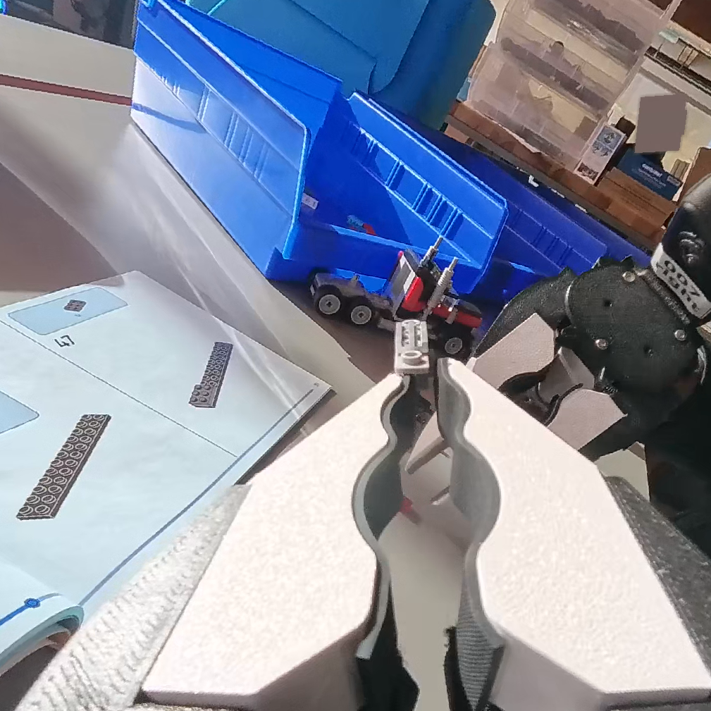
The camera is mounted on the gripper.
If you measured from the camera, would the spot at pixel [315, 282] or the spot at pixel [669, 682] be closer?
spot at pixel [669, 682]
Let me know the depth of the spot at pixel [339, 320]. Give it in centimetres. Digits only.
41.0
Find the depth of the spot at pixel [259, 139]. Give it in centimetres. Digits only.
40.8
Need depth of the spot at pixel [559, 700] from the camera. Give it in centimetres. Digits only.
5.8
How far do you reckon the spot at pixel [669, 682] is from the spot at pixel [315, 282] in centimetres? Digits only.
37.4
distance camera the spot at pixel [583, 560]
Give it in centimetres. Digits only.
7.4
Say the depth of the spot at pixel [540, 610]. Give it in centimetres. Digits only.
6.7
